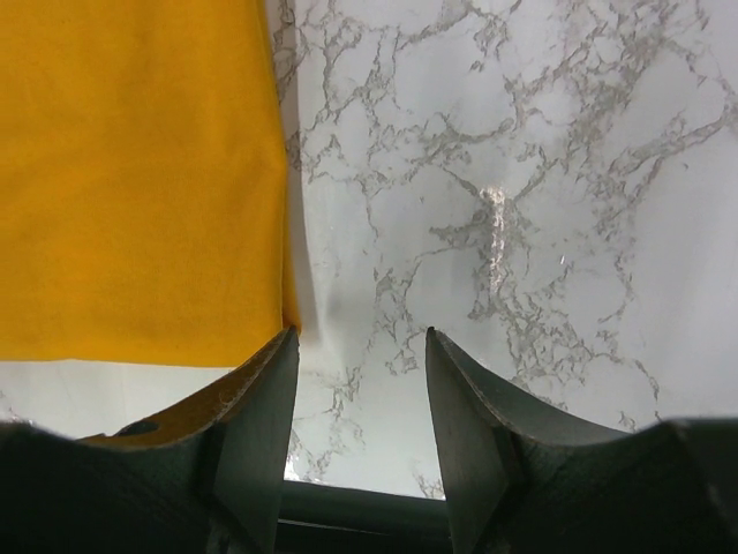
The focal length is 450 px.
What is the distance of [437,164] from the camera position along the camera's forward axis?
15.5 centimetres

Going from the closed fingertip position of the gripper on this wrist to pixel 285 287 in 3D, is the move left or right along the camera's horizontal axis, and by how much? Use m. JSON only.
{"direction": "left", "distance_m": 0.029}

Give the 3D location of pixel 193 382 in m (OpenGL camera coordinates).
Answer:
(-0.073, -0.044, -0.190)

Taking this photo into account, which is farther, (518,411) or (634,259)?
(634,259)

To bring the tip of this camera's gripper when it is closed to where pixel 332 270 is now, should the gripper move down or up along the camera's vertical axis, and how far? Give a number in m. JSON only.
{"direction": "up", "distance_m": 0.023}

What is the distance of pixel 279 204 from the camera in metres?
0.162

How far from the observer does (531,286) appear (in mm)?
161

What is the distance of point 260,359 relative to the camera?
0.382 ft

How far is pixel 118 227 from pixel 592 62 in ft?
0.572

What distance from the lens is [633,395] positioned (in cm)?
16.5

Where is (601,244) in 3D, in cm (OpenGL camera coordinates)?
(8.1, 1.2, -15.4)

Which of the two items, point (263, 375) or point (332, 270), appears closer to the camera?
point (263, 375)

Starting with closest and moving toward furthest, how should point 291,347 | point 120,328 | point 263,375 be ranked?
1. point 263,375
2. point 291,347
3. point 120,328

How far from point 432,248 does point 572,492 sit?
117 millimetres

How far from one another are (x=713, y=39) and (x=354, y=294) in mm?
139

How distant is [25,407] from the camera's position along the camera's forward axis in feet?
0.674

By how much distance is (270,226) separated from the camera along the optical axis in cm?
16.2

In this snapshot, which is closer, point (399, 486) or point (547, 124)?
point (547, 124)

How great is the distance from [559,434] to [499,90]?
117 mm

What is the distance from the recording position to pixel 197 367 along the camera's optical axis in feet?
0.615

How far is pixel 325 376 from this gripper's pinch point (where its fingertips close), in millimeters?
39

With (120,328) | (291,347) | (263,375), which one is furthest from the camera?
(120,328)

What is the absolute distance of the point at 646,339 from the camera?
0.524 feet

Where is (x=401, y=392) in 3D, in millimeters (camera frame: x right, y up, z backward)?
(14, -45, -178)

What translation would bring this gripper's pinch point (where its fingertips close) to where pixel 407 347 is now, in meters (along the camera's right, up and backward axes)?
(0.018, -0.006, -0.024)

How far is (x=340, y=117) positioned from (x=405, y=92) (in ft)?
0.077

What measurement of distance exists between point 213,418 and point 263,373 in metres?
0.026
